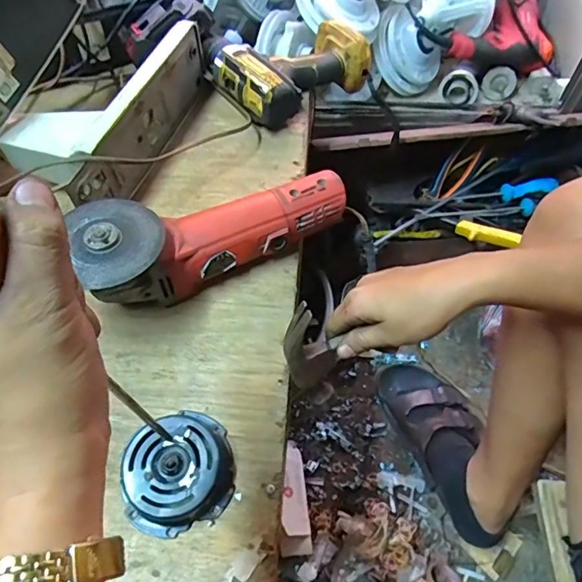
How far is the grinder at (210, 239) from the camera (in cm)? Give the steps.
Endpoints: (70, 253), (342, 217)
Physical span: about 26.7 cm
Span in pixels = sqrt((342 - 70)^2 + (253 - 217)^2) = 274 px
Focal length: about 490 px
Distance from the camera = focal length * physical span / span in pixels = 490 * 26.7 / 274 = 47.7 cm
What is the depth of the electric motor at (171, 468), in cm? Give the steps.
Endpoints: (175, 413), (175, 537)
Physical span: about 9.8 cm
Span in pixels = 537 - 413 = 124 px
Distance from the camera = focal length * physical span / span in pixels = 490 * 9.8 / 124 = 38.7 cm
